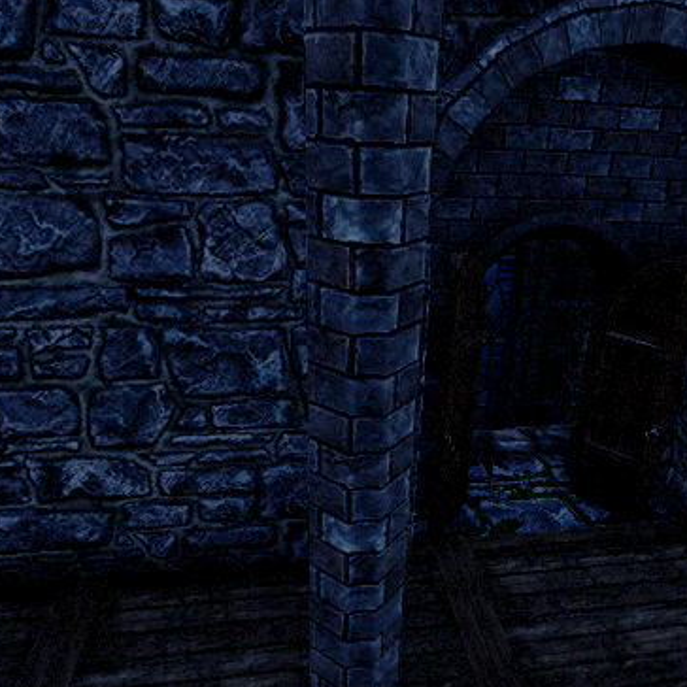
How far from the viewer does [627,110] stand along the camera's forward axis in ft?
15.2

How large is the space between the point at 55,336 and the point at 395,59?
318cm

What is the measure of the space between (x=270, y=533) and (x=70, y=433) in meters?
1.70

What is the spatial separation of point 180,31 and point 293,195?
3.67 feet

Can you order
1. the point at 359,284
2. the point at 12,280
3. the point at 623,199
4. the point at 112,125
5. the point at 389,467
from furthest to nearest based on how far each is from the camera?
1. the point at 623,199
2. the point at 12,280
3. the point at 112,125
4. the point at 389,467
5. the point at 359,284

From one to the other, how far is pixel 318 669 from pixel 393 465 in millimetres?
1392

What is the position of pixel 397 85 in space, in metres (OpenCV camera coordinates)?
(0.20, -0.91, 2.14)

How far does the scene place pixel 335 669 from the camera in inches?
128

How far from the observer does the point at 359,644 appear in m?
3.15

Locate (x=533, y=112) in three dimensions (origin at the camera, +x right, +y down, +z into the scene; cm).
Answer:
(150, -181, 458)

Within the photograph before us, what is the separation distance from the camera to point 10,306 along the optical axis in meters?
4.21

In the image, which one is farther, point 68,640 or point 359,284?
point 68,640

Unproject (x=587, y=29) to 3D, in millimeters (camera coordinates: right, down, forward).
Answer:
(1563, -1997, 3690)

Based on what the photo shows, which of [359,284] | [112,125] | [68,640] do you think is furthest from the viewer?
[68,640]

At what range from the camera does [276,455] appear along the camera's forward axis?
4780 millimetres

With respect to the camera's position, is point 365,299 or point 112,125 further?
point 112,125

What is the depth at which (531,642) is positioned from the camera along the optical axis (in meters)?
4.35

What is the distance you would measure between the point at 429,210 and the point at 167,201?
6.93 feet

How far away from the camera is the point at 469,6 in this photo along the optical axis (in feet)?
12.1

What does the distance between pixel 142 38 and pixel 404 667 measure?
4375 millimetres

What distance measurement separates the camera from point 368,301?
8.01 feet

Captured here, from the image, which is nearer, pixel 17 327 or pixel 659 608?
pixel 17 327

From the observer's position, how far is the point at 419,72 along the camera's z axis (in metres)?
2.20
